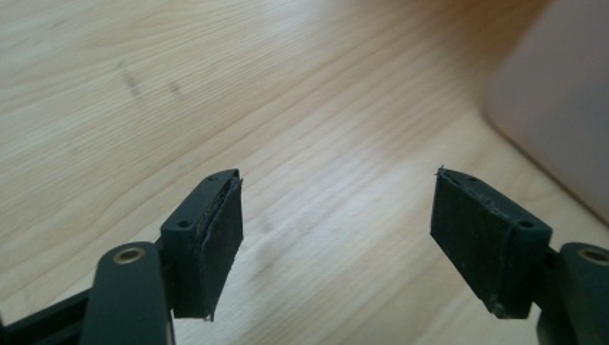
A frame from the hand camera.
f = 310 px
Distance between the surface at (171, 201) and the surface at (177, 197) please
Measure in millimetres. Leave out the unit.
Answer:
4
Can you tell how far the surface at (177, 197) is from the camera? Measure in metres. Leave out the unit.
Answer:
0.187
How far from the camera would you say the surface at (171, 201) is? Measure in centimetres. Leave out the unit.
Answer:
18.4
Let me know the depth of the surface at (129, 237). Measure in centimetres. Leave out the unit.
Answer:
17.0
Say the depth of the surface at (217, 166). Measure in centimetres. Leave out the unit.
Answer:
20.3
